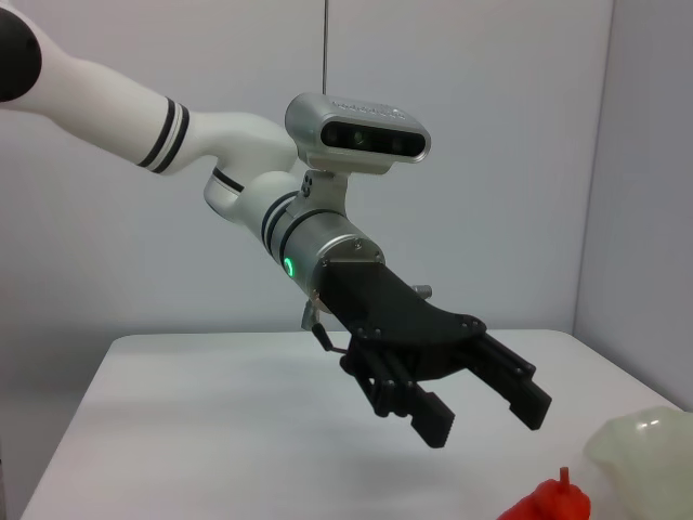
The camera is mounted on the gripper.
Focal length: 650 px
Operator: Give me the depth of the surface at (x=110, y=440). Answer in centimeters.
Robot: 55.3 centimeters
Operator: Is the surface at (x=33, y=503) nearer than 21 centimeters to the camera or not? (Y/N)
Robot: N
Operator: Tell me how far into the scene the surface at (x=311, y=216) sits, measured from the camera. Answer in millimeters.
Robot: 473 millimeters
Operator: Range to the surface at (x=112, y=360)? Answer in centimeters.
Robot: 72.5 centimeters
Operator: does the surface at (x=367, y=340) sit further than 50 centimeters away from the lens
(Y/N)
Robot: N
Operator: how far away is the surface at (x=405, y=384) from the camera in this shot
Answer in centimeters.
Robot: 34.4 centimeters
